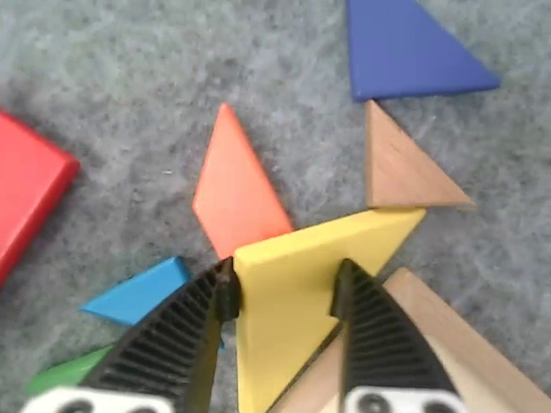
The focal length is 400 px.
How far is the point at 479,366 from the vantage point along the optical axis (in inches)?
5.66

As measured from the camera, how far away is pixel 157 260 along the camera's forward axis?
13.9cm

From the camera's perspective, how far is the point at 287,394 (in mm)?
146

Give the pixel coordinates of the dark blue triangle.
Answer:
(406, 54)

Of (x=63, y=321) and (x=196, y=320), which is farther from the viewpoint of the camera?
(x=63, y=321)

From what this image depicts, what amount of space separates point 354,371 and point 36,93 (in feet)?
0.428

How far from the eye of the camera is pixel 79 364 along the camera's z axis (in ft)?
0.448

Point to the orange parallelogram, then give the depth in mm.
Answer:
(239,185), 133 mm

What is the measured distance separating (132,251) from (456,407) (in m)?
0.106

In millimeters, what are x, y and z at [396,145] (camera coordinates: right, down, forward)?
(40, -20, 133)

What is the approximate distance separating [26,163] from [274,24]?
0.089 m

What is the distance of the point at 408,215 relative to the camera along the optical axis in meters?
0.138

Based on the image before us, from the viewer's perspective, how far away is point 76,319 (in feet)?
0.462

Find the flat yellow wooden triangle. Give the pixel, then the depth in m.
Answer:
(300, 279), 0.124 m

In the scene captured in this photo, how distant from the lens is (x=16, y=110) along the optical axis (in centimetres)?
13.4

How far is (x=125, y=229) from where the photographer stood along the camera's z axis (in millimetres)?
138

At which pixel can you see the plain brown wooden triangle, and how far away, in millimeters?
(397, 168), 134 millimeters

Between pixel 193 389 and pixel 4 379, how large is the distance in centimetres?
10.0

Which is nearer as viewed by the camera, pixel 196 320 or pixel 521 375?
pixel 196 320

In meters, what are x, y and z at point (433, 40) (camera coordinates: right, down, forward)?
(0.051, -0.054, 0.130)
